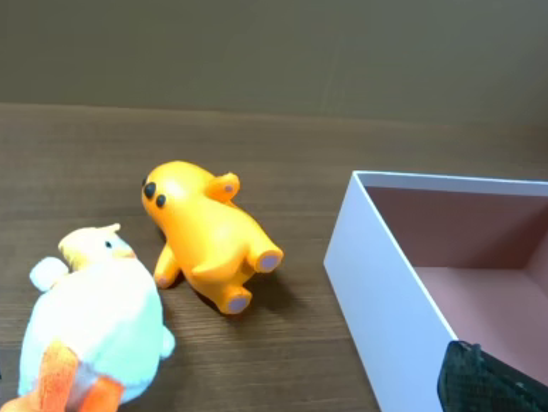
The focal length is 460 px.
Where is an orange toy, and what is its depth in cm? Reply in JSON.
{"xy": [217, 247], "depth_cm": 30.8}
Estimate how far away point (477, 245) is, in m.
0.39
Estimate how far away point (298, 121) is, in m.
0.63
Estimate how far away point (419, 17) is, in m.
0.59
